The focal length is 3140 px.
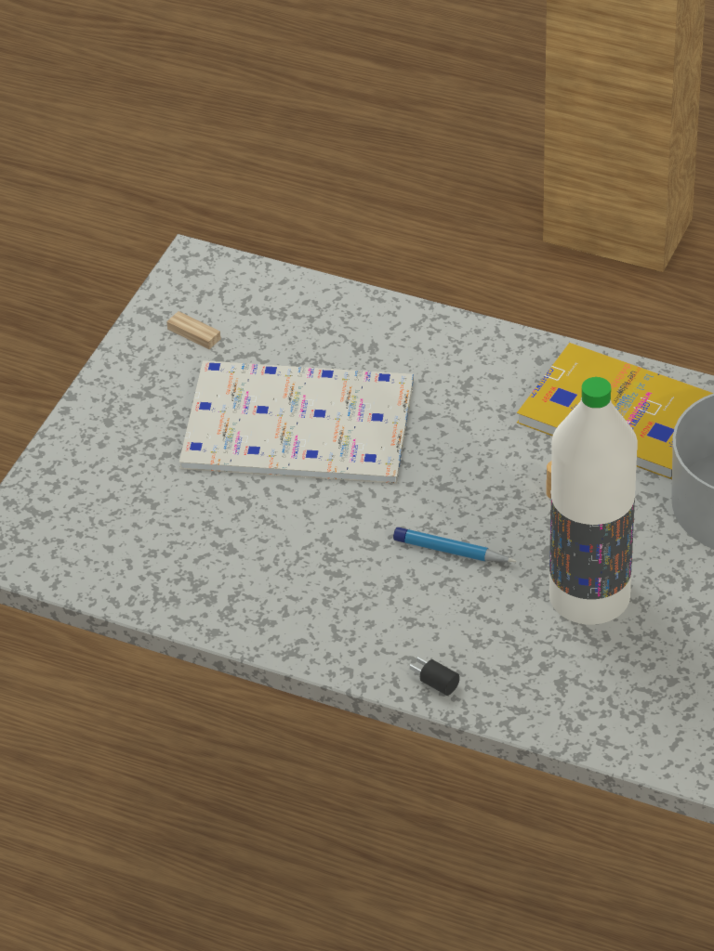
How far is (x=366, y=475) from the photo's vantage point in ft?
11.599

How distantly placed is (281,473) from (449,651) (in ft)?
1.078

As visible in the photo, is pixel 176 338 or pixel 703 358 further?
pixel 703 358

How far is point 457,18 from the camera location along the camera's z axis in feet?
18.416

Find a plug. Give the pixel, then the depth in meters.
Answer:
(437,676), 3.302 meters

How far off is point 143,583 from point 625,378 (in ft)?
2.026

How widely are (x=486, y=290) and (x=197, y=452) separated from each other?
160.5 cm

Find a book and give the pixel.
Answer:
[297, 422]

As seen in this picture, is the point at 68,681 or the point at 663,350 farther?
the point at 663,350

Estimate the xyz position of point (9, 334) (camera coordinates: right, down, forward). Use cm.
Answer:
(-55.9, -22.7, 505.6)

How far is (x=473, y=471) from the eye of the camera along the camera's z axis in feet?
11.634

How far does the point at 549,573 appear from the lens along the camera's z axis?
337.8cm

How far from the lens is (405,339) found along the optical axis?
3.705 metres

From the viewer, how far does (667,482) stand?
11.563ft

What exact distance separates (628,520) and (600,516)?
1.70 inches

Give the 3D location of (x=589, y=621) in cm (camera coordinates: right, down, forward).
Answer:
(25.0, 15.7, 337.4)

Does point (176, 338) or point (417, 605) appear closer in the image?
point (417, 605)

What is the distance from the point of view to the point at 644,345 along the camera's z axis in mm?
4993

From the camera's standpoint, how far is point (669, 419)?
140.63 inches
